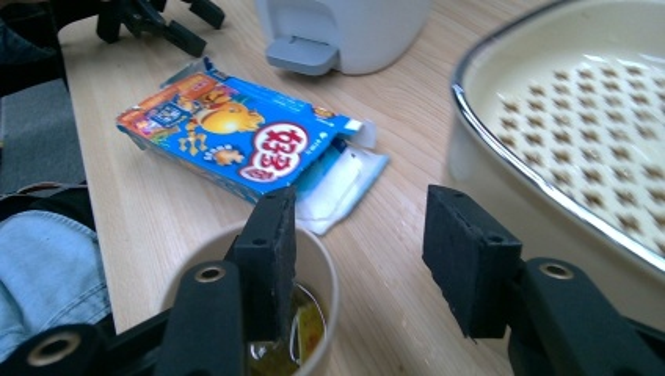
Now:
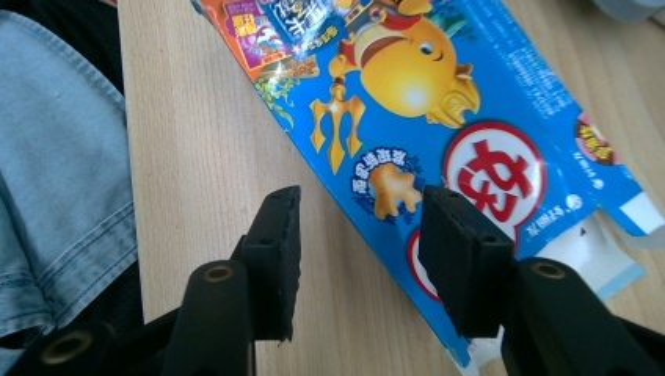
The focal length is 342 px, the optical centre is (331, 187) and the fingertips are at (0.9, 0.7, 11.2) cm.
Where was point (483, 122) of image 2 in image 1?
[268, 124]
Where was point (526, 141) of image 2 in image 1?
[292, 124]
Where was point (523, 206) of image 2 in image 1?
[300, 146]
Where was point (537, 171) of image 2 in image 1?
[302, 132]
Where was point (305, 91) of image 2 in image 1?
[174, 137]
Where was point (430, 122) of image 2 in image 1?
[241, 132]
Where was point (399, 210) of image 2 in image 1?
[232, 162]
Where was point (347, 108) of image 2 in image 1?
[197, 138]
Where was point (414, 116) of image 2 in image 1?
[232, 132]
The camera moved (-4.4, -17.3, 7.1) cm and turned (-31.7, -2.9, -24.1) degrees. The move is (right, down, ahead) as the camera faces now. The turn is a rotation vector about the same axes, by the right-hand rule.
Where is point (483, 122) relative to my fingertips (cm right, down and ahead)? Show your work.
In image 1: (268, 124)
Lens distortion: small
With the camera's turn undone = (268, 124) rotated by (31.7, 2.9, 24.1) degrees = (358, -141)
Parallax in y = -141 - 122 = -263 px
Pixels from centre = -141 - 187 = -328 px
Depth = (focal length · move down - pixels from centre · move ahead) / parallax = (342 · (-17.3) - (-328) · 7.1) / (-263) = (-5916.6 - (-2328.8)) / (-263) = -3587.8 / (-263) = 13.6 cm
Right of the camera = (x - centre x) · depth / focal length = (483 - 331) · 13.6 / 342 = 6.0 cm
Down from the camera = (y - centre y) · depth / focal length = (122 - 187) · 13.6 / 342 = -2.6 cm
Offset = (right, down, depth) - fingertips = (6.0, -2.6, 13.6) - (0.9, 0.7, 11.2) = (5.1, -3.3, 2.4) cm
Is that point where the fingertips would close? no
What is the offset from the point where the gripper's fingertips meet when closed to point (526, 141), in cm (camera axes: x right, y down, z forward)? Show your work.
In image 1: (292, 124)
Lens distortion: small
With the camera's turn undone = (292, 124) rotated by (31.7, 2.9, 24.1) degrees = (387, -127)
Parallax in y = -127 - 141 = -268 px
Pixels from centre = -127 - 187 = -314 px
Depth = (focal length · move down - pixels from centre · move ahead) / parallax = (342 · (-17.3) - (-314) · 7.1) / (-268) = (-5916.6 - (-2229.4)) / (-268) = -3687.2 / (-268) = 13.8 cm
Right of the camera = (x - centre x) · depth / focal length = (526 - 331) · 13.8 / 342 = 7.9 cm
Down from the camera = (y - centre y) · depth / focal length = (141 - 187) · 13.8 / 342 = -1.9 cm
Offset = (right, down, depth) - fingertips = (7.9, -1.9, 13.8) - (0.9, 0.7, 11.2) = (7.0, -2.6, 2.6) cm
Is that point where the fingertips would close? no
